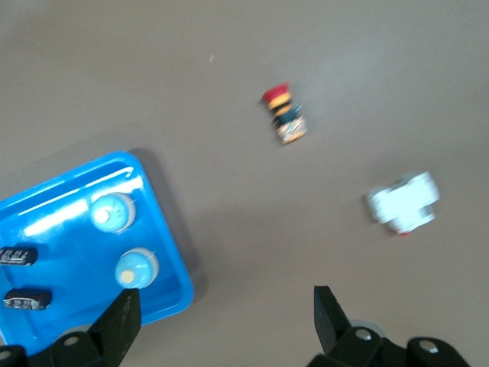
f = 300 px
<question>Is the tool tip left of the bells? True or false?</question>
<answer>false</answer>
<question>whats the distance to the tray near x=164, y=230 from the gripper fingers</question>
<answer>about 29 cm</answer>
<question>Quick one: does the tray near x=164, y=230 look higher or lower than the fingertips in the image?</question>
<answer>higher</answer>
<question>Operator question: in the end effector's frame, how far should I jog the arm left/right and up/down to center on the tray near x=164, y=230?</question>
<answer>left: 11 cm; down: 4 cm</answer>
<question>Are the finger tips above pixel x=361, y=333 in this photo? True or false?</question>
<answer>true</answer>
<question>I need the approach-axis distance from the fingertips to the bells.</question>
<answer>about 27 cm</answer>
